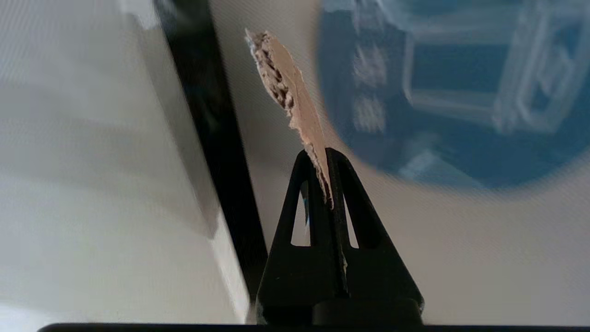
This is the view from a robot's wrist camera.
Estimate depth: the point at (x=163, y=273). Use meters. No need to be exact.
approximately 0.18 m

